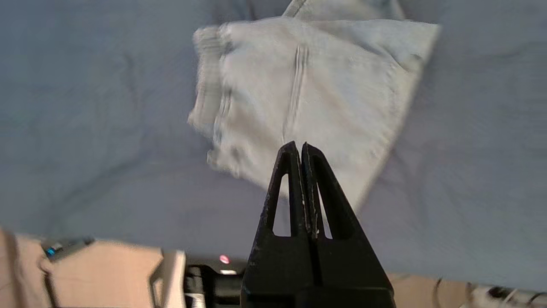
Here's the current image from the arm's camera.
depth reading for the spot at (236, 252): 0.455 meters
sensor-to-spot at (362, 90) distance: 0.350 meters
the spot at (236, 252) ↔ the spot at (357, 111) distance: 0.292 meters
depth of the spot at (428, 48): 0.335 meters
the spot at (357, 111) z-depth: 0.352 meters
